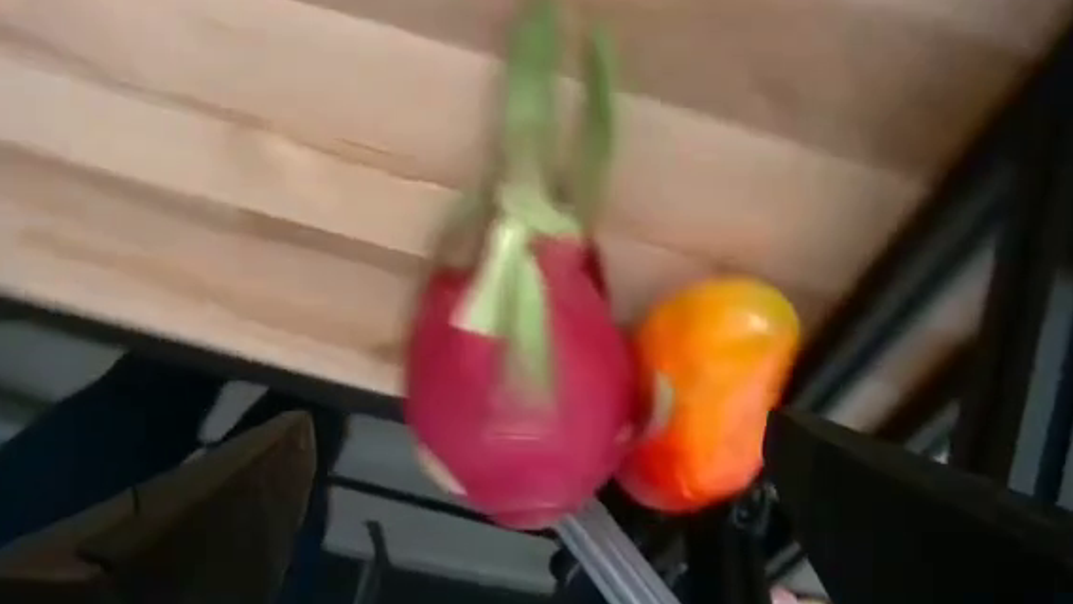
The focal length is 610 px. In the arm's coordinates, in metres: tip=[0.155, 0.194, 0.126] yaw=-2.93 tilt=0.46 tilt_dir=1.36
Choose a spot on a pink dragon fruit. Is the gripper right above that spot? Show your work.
Pink dragon fruit: pixel (517, 373)
Spot straight below the gripper: (605, 103)
Error right in the image ≈ -0.016 m
Error up in the image ≈ -0.064 m
Image right, in the arm's axes = (cos(yaw), sin(yaw)) = (cos(-2.93), sin(-2.93)) = (-0.978, -0.210)
Image up, in the arm's axes = (-sin(yaw), cos(yaw)) = (0.210, -0.978)
Move = error right × image right + error up × image up = -0.016 × (-0.978, -0.210) + (-0.064) × (0.210, -0.978) = (0.002, 0.066) m
Target = tip + move = (0.155, 0.194) + (0.002, 0.066) = (0.157, 0.260) m
Distance to move = √(0.002² + 0.066²) = 0.066 m
Lined up (within 0.02 m)? 0.066 ≥ 0.02, so no
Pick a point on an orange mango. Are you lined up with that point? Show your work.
Orange mango: pixel (704, 383)
Spot straight below the gripper: (605, 103)
Error right in the image ≈ 0.052 m
Error up in the image ≈ -0.087 m
Image right, in the arm's axes = (cos(yaw), sin(yaw)) = (cos(-2.93), sin(-2.93)) = (-0.978, -0.210)
Image up, in the arm's axes = (-sin(yaw), cos(yaw)) = (0.210, -0.978)
Move = error right × image right + error up × image up = 0.052 × (-0.978, -0.210) + (-0.087) × (0.210, -0.978) = (-0.069, 0.074) m
Target = tip + move = (0.155, 0.194) + (-0.069, 0.074) = (0.086, 0.268) m
Distance to move = √((-0.069)² + 0.074²) = 0.101 m
Lined up (within 0.02 m)? 0.101 ≥ 0.02, so no
